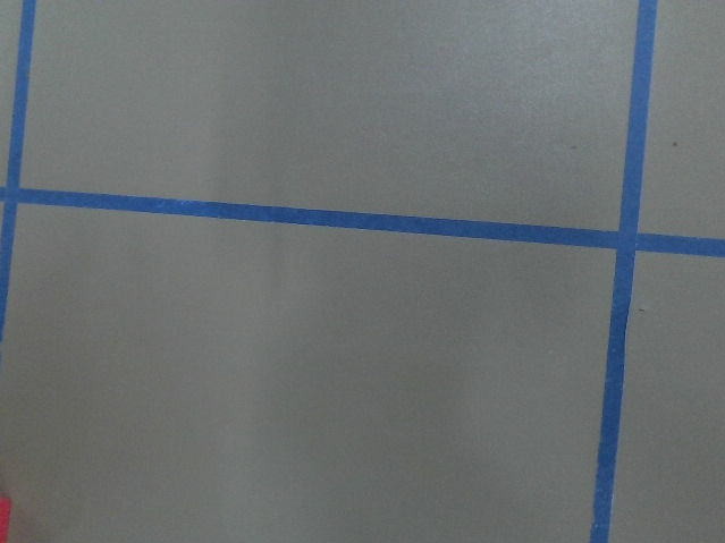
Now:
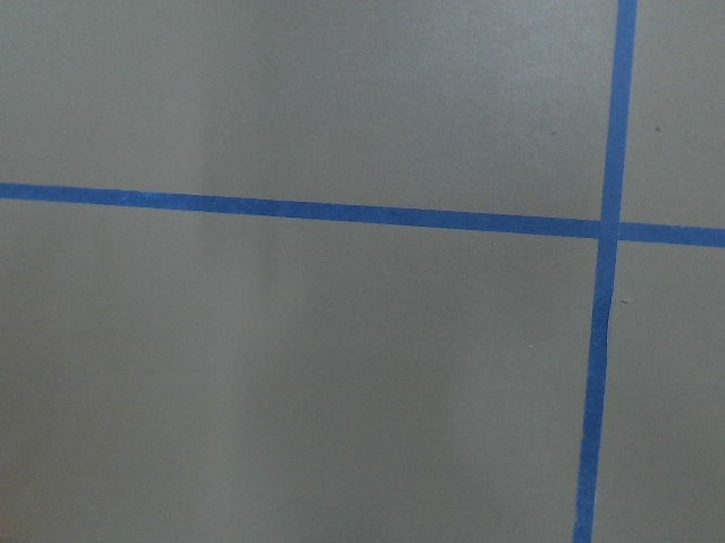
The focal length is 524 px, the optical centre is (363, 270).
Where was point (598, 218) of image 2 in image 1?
[616, 229]
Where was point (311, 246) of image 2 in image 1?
[338, 253]
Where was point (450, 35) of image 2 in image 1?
[474, 53]
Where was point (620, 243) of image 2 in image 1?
[638, 253]
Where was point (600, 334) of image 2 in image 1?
[618, 342]
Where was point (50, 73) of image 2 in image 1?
[92, 86]
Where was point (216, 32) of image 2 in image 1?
[249, 48]
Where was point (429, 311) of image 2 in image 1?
[451, 317]
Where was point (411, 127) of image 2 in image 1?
[435, 140]
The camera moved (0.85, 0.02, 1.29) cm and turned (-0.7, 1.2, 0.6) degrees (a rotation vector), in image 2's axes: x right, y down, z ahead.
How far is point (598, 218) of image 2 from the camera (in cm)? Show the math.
In image 1: (616, 229)
Lens distortion: small
Without the rotation = (616, 229) rotated by (0.7, -1.2, -0.6) degrees = (602, 220)
Disparity in x = 602 - 598 = 4 px, too small to triangulate
Depth ≈ 28.9 cm
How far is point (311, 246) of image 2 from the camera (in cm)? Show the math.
In image 1: (338, 253)
Lens distortion: small
Without the rotation = (338, 253) rotated by (0.7, -1.2, -0.6) degrees = (327, 247)
Disparity in x = 327 - 311 = 16 px
Pixels from centre = 327 - 363 = -36 px
Depth = (focal length × move right - pixels from centre × move ahead) / disparity = (524 × 0.85 - (-36) × 1.29) / 16 = (445.4 - (-46.44)) / 16 = 491.84 / 16 = 30.7 cm
